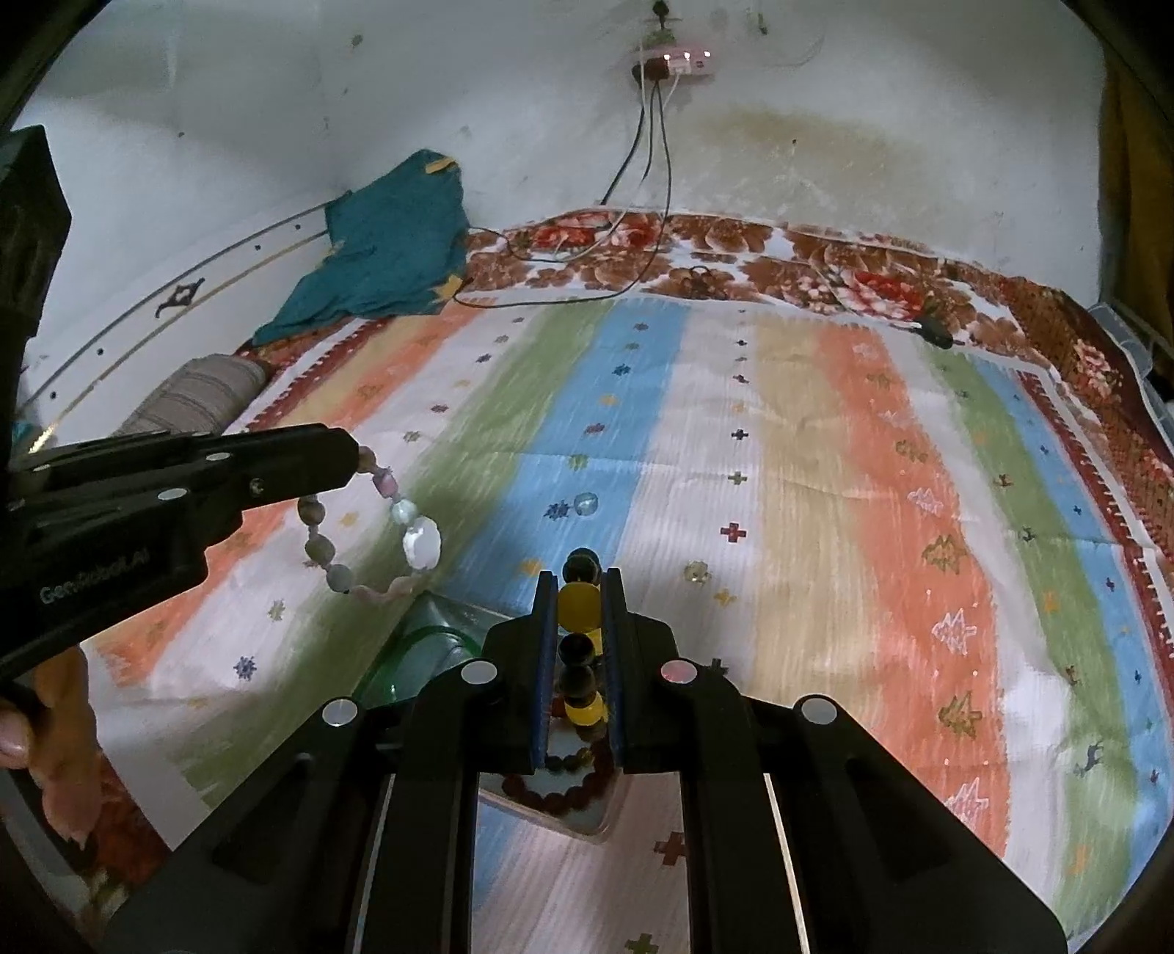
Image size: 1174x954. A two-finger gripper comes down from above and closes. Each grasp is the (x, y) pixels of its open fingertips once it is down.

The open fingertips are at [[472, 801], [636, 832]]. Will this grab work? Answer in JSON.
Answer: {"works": true}

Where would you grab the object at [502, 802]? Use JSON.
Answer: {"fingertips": [[543, 845], [558, 796]]}

